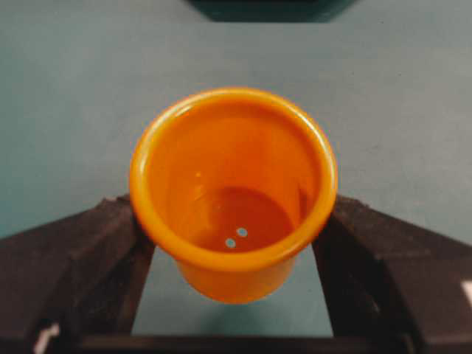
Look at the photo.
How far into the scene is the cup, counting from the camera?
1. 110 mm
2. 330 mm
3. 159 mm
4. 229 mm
3
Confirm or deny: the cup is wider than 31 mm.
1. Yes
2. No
1
